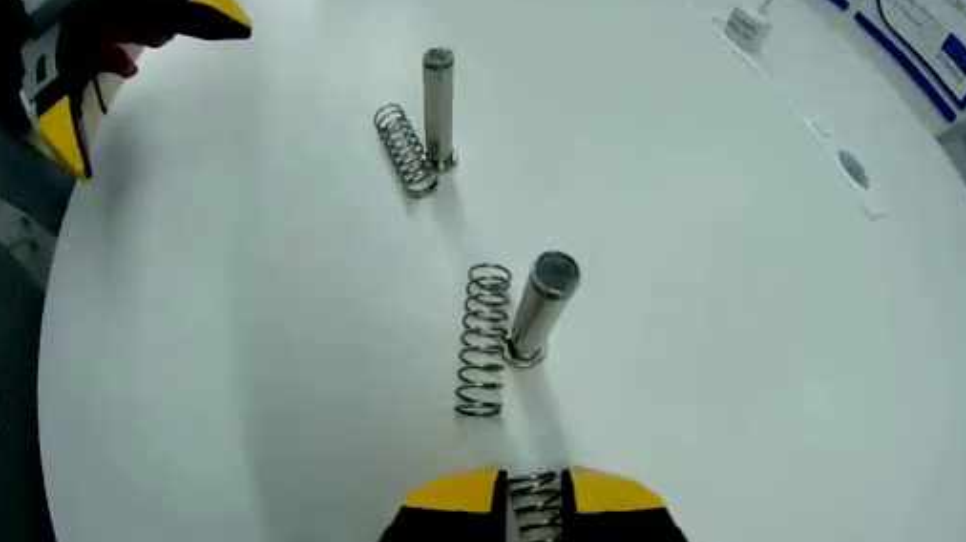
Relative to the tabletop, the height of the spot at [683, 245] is zero centimetres.
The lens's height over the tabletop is fourteen centimetres.
